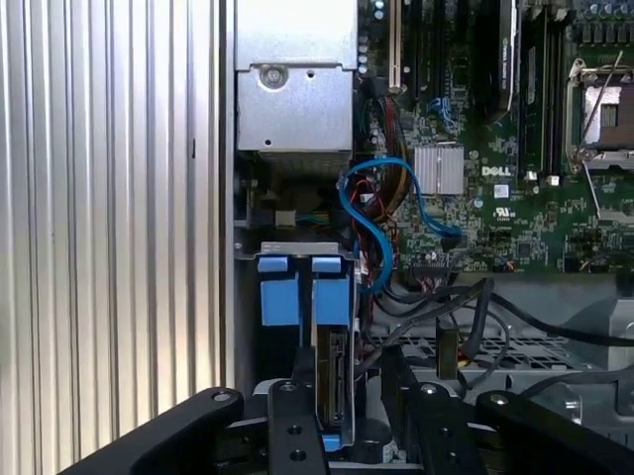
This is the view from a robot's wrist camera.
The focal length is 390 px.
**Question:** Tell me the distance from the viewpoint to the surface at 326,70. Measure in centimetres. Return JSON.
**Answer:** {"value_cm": 20.9}

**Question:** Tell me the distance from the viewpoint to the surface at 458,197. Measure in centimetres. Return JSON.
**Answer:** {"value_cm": 35.3}

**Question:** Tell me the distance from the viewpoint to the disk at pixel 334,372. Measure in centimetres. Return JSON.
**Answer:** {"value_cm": 22.9}

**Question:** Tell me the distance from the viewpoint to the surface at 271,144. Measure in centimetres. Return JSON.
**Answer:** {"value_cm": 21.2}

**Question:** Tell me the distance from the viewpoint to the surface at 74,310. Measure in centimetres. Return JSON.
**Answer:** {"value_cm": 37.8}

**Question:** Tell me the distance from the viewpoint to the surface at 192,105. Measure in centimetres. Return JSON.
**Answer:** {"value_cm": 37.1}

